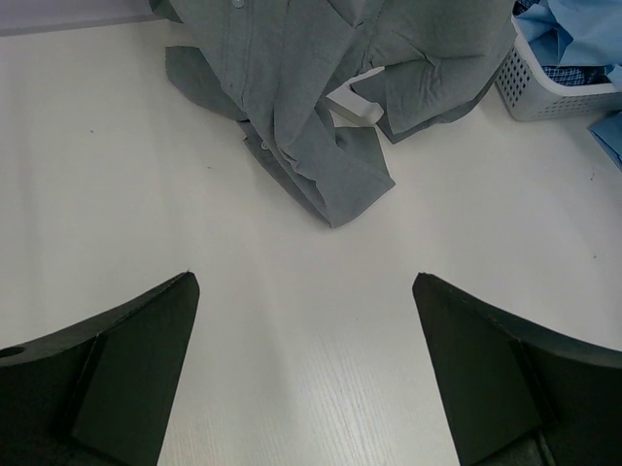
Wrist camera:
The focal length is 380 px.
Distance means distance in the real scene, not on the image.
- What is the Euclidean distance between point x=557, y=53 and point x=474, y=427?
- ~55.9cm.
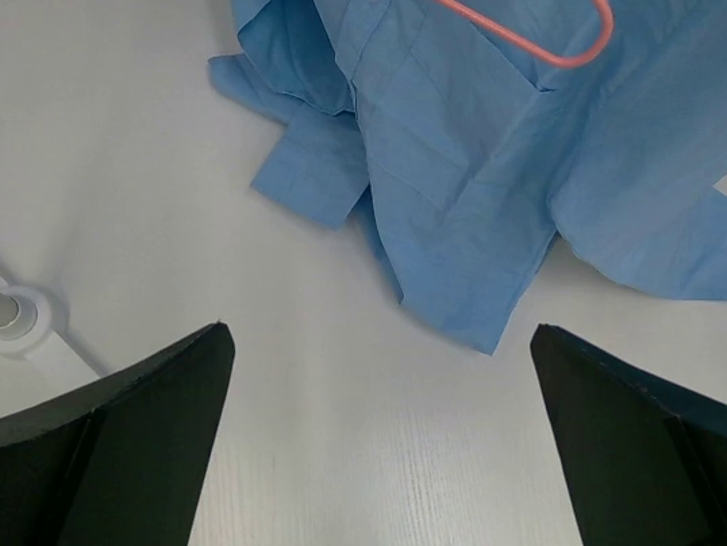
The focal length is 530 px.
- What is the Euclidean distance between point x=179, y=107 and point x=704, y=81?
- ~45.1cm.
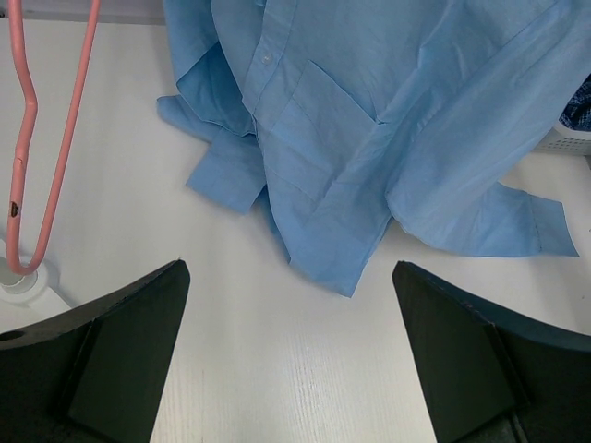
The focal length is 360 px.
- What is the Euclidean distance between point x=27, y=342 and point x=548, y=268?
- ~66.0cm.
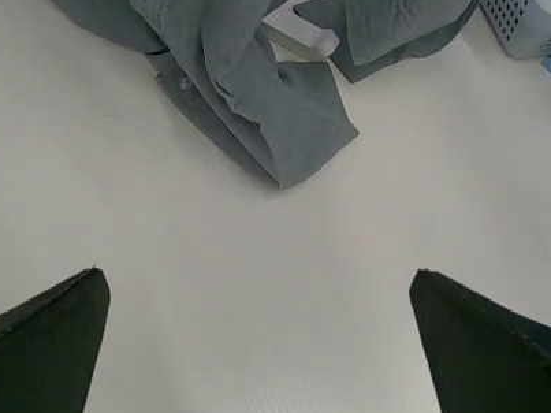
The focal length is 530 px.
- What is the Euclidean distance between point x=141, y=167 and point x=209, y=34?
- ~14.1cm.
